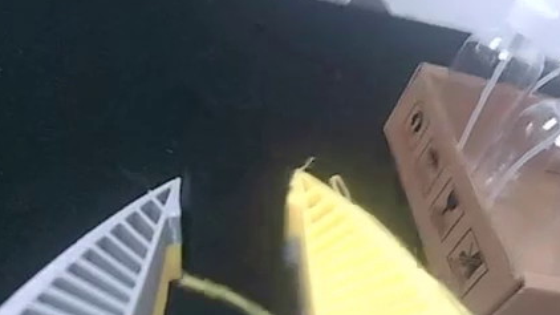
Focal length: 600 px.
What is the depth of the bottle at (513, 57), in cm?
29.6
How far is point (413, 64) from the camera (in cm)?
46.0
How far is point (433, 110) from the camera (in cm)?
33.5
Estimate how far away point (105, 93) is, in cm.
31.7
